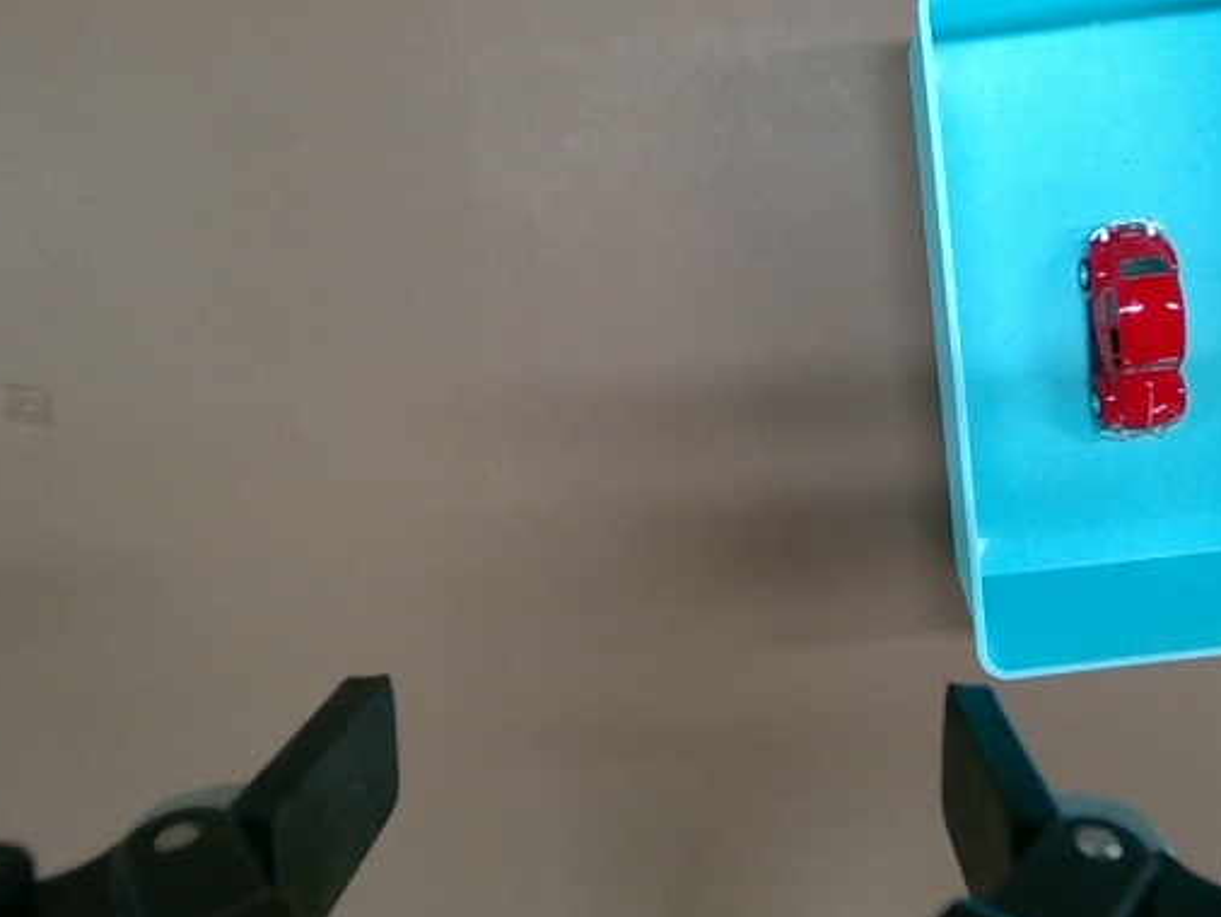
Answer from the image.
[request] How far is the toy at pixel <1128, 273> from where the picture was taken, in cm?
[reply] 47.0 cm.
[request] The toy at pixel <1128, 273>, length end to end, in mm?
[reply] 110 mm.
